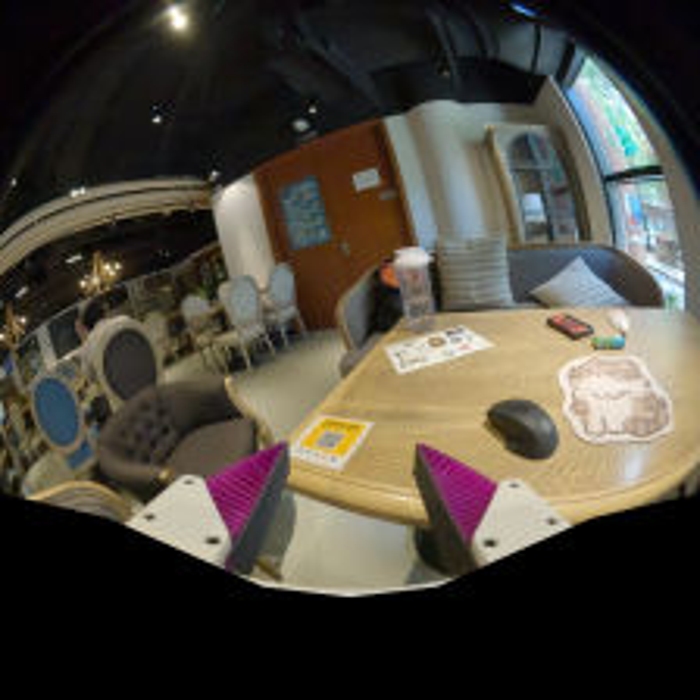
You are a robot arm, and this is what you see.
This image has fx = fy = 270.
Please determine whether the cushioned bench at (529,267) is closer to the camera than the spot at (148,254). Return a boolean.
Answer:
True
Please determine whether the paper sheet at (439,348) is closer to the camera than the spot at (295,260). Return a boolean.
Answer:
True
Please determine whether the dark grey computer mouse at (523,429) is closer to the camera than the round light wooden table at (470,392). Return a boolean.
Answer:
True
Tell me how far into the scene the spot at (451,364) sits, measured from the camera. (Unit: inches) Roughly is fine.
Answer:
21 in
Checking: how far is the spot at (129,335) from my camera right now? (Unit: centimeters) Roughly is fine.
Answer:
119 cm
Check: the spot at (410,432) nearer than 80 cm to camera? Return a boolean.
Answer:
True
